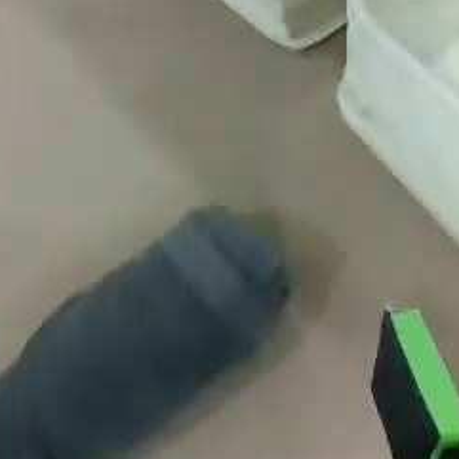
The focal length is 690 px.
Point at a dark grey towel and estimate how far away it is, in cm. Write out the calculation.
Pixel: (138, 343)
Endpoints: (71, 300), (167, 418)
Size in the image = sqrt((167 - 71)^2 + (418 - 300)^2) = 152 px
Actual size ≈ 7.6 cm
Depth = focal length * actual size / size in the image = 690 * 7.6 / 152 = 34.5 cm
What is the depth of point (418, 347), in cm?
12.0
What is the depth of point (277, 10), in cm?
38.8
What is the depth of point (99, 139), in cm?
43.5
